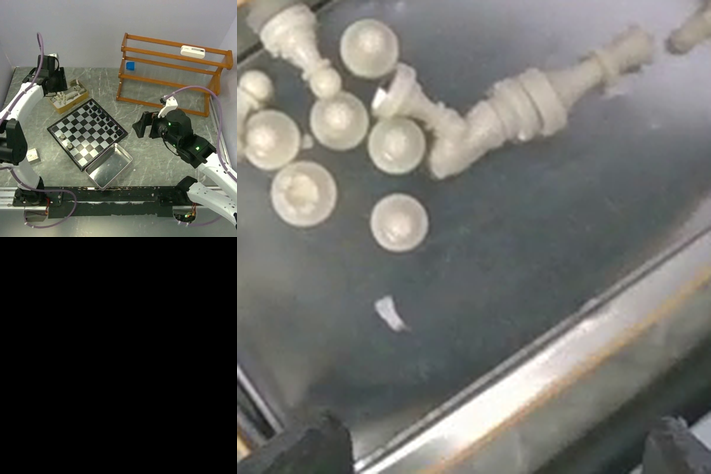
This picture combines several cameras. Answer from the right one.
Prompt: What's the camera depth reading for point (410, 258)?
Options: 466 mm | 298 mm
Response: 298 mm

Prompt: Tell me how far into the scene point (639, 392) sits, measured from the camera.
Options: 1014 mm | 296 mm | 548 mm | 160 mm
Response: 296 mm

Prompt: Determine whether point (686, 206) is located at a distance greater than 700 mm from the camera.
Options: Yes | No
Response: No

